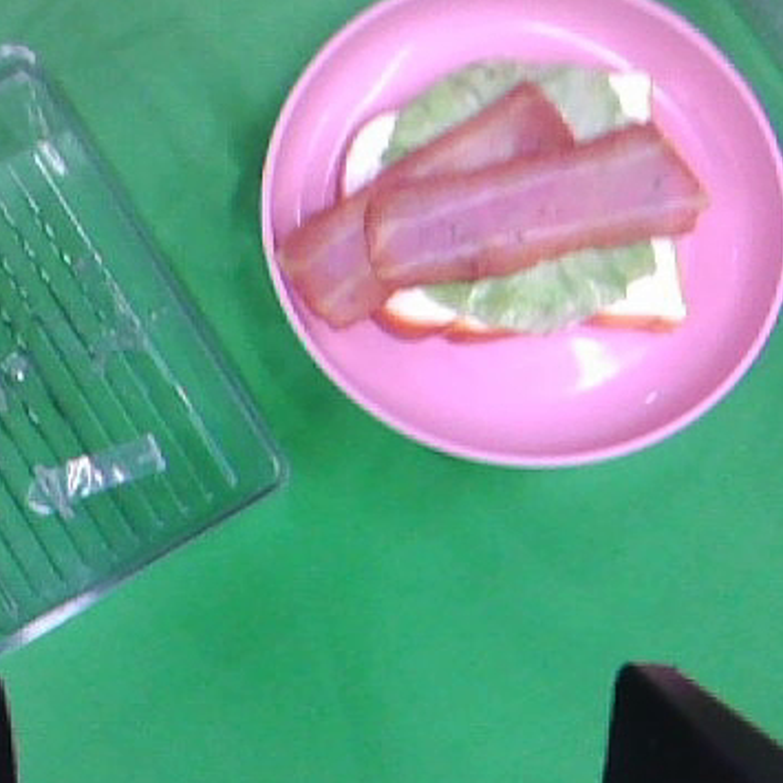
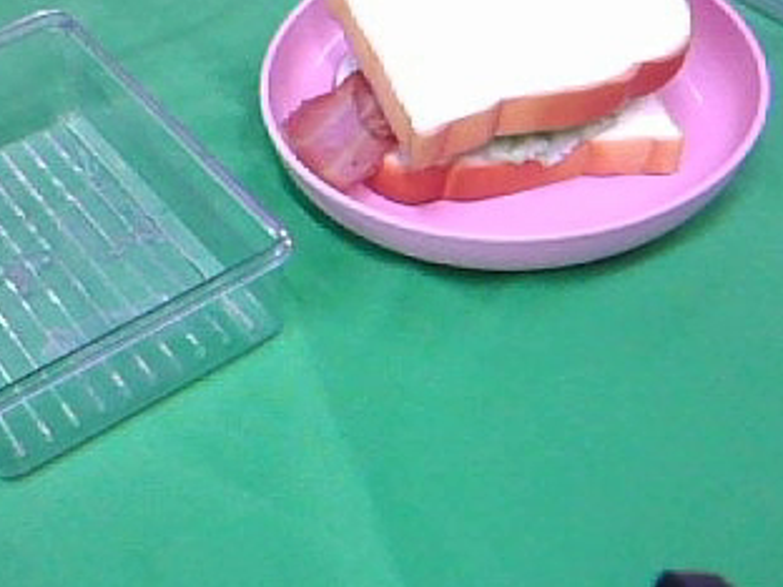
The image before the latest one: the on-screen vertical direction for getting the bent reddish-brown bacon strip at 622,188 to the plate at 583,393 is down
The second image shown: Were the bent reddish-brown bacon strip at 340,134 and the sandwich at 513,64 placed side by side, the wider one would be the sandwich.
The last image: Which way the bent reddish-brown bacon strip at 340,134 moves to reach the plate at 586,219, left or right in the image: right.
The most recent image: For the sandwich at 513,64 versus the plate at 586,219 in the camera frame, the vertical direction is up.
